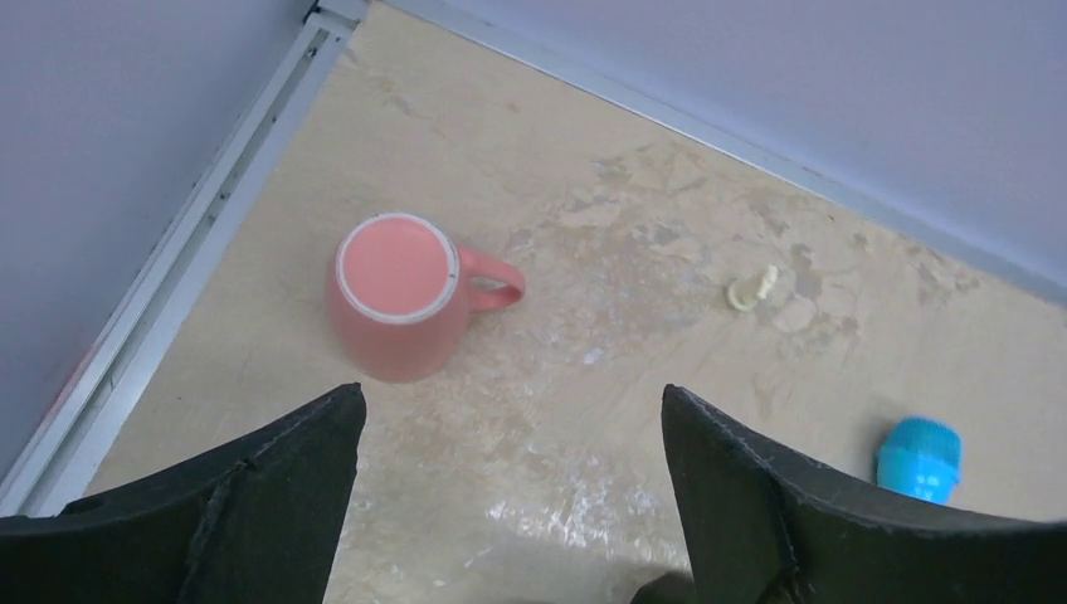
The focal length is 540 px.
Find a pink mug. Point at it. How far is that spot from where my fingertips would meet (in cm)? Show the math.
Where the fingertips would meet: pixel (512, 395), depth ≈ 14.8 cm
Pink mug: pixel (405, 296), depth ≈ 25.2 cm
Ahead = object depth - fingertip depth = 25.2 - 14.8 = 10.4 cm
Right of the fingertips ≈ -5.5 cm
Down from the fingertips ≈ -2.9 cm
Total distance = sqrt(ahead^2 + right^2 + down^2) = sqrt(10.4^2 + (-5.5)^2 + (-2.9)^2) = 12.1 cm
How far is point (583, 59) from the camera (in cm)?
45.1
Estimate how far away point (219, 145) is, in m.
0.37
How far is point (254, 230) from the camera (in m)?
0.35
